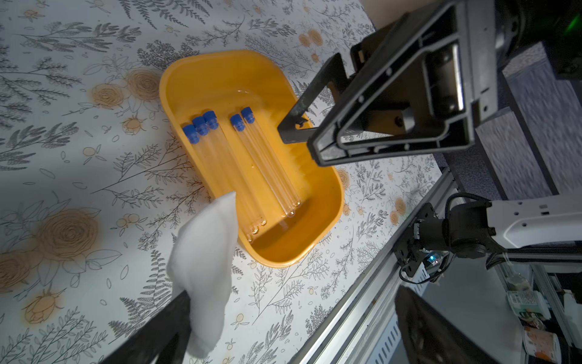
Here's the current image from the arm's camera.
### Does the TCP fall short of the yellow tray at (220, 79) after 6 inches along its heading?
yes

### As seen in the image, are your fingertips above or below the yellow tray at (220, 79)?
below

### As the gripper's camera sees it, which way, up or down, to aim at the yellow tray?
up

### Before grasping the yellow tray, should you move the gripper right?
no

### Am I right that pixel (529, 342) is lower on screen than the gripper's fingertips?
yes

